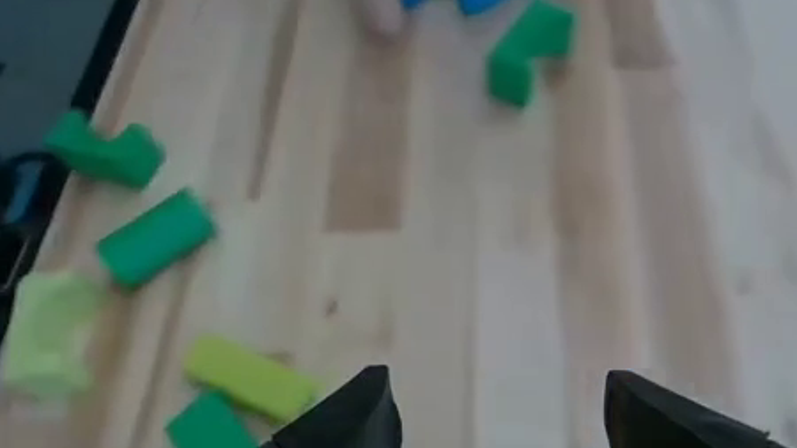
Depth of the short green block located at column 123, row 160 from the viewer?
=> 348 mm.
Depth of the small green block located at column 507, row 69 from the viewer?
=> 345 mm.
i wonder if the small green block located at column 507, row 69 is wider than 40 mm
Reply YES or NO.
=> NO.
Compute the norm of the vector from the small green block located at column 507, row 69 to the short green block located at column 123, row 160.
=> 240 mm.
